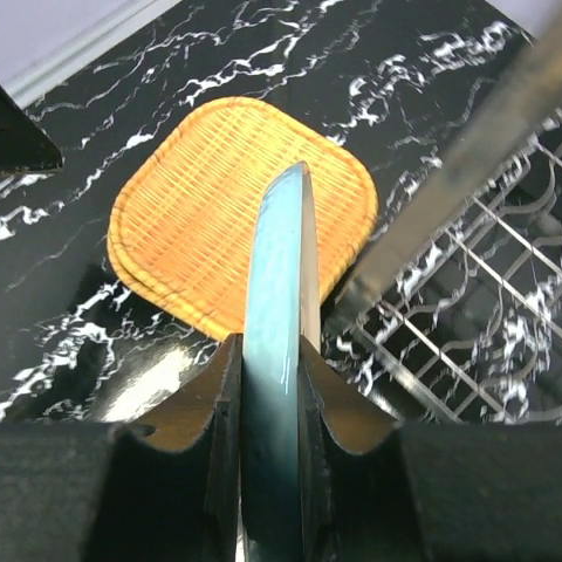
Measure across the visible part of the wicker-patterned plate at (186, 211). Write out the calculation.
Real size ≈ 20.3 cm
Edges: (180, 317), (300, 123)
Size in the image = √((300 − 180)² + (317 − 123)²) = 228 px
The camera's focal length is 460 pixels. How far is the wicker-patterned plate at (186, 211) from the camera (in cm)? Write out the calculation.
Depth = focal length × real size / size in the image = 460 × 20.3 / 228 = 41.0 cm
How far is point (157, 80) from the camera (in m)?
0.48
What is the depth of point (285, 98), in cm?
47.4
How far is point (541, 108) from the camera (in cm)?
17.1
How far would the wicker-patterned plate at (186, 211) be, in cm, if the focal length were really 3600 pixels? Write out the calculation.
Depth = focal length × real size / size in the image = 3600 × 20.3 / 228 = 320.5 cm
